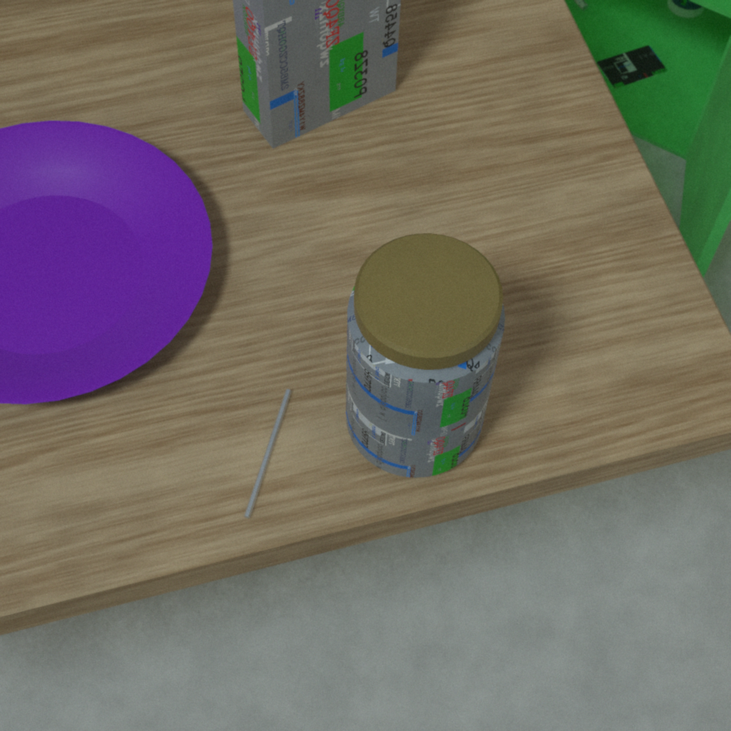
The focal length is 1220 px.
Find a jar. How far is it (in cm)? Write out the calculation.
Location: (422, 353)
Endpoints: (346, 353), (497, 356)
Span in pixels = sqrt((497 - 346)^2 + (356 - 353)^2) = 151 px
Real span: about 7.5 cm
Depth = focal length * real span / span in pixels = 1220 * 7.5 / 151 = 60.6 cm
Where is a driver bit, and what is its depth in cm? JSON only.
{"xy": [267, 454], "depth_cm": 68.0}
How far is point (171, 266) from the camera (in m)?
0.731
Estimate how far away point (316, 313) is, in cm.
73.1
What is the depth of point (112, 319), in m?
0.721
